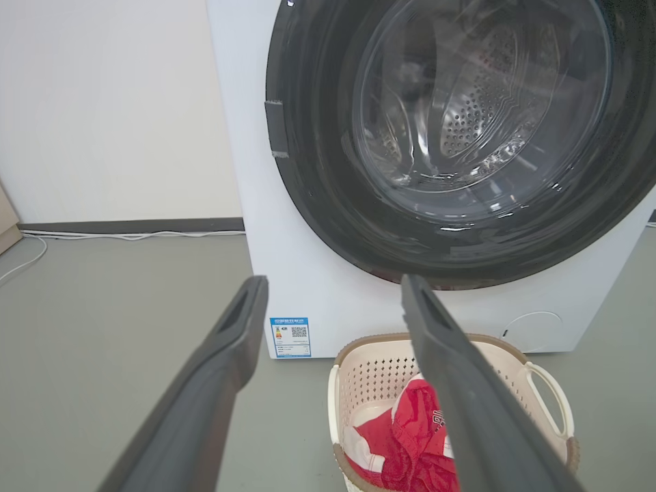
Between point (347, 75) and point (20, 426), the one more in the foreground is point (347, 75).
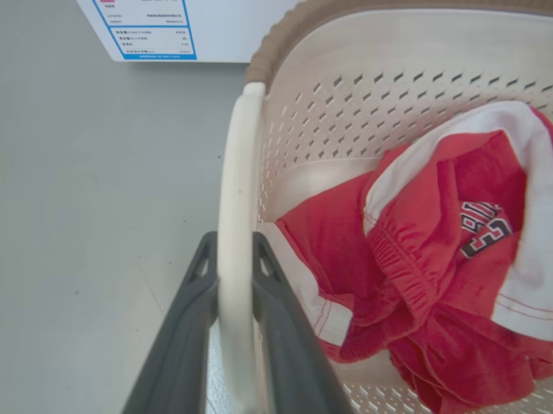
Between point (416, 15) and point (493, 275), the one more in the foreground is point (416, 15).
